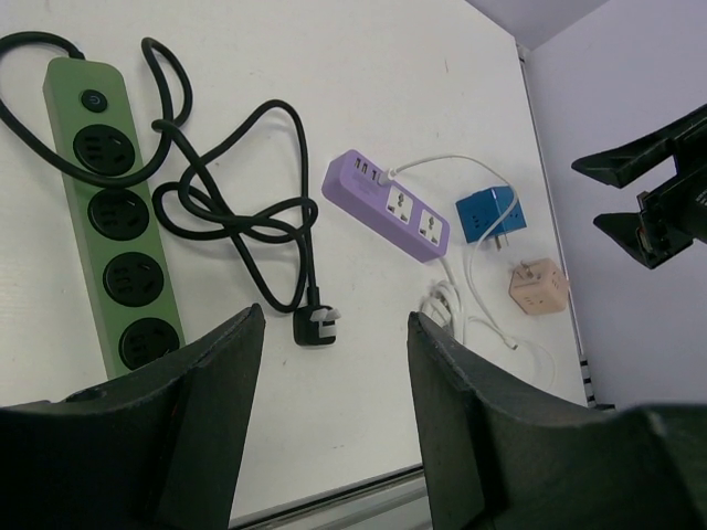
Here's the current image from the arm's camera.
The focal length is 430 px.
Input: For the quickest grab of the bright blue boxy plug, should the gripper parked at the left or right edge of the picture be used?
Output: Right
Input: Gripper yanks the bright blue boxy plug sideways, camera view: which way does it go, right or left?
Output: Left
